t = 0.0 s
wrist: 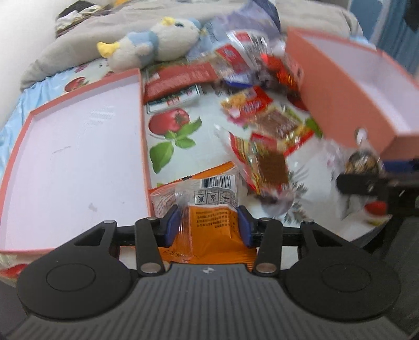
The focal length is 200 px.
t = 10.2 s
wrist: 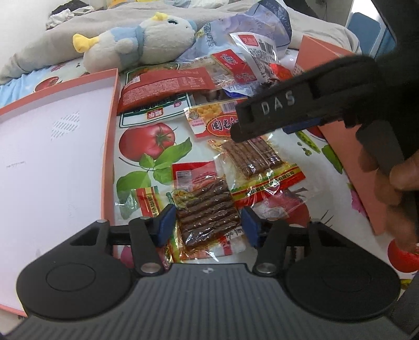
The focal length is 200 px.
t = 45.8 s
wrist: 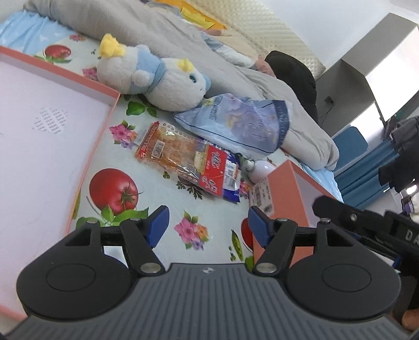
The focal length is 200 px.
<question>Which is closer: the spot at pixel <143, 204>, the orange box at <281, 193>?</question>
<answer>spot at pixel <143, 204></answer>
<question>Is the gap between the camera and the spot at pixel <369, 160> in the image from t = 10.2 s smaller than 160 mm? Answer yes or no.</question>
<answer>Yes.</answer>
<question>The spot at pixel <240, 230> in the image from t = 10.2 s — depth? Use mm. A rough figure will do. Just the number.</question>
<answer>148</answer>
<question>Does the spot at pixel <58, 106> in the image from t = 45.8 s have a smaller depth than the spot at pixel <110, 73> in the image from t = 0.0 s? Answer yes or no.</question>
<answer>Yes.</answer>
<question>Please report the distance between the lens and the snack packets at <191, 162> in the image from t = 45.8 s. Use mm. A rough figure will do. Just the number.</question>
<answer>331</answer>
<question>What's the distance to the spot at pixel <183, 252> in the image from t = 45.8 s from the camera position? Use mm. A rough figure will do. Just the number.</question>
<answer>242</answer>
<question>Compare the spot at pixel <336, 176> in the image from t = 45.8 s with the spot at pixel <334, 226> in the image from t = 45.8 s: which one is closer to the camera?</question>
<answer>spot at pixel <334, 226> in the image from t = 45.8 s</answer>
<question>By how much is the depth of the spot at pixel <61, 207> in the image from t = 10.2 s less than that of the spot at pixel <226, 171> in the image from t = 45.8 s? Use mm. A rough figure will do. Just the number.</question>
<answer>216</answer>
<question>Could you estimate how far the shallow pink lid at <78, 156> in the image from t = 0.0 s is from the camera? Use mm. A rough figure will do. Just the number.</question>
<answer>272</answer>
